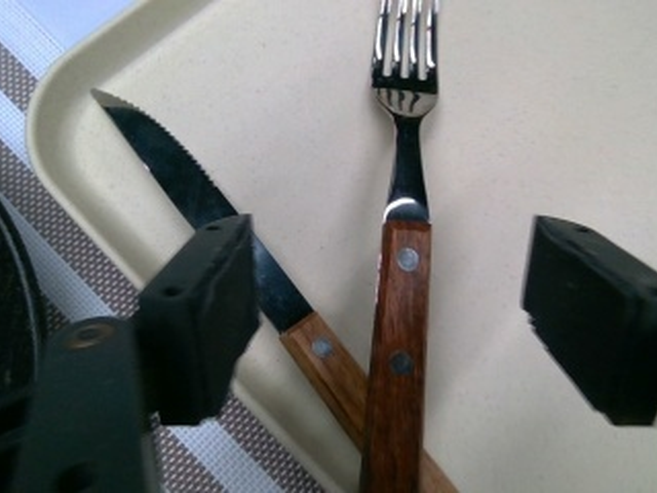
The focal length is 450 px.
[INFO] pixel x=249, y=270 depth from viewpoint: 3.6 inches.
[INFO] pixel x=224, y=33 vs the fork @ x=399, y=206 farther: Pixel x=224, y=33.
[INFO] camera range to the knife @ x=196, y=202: 5.7 inches.
